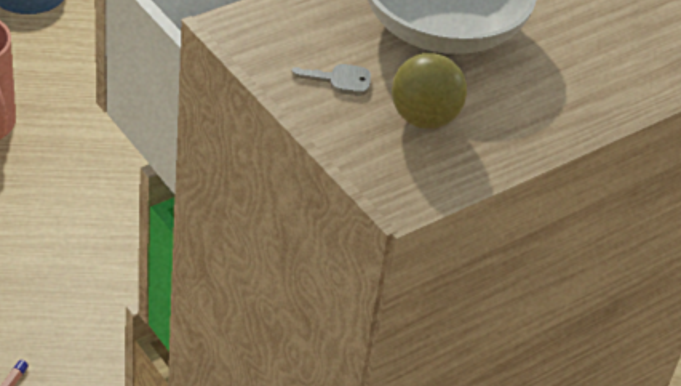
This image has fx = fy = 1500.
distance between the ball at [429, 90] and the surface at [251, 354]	24 cm
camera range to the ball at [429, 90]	78 cm
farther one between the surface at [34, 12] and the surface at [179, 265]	The surface at [34, 12]
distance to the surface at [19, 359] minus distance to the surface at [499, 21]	40 cm
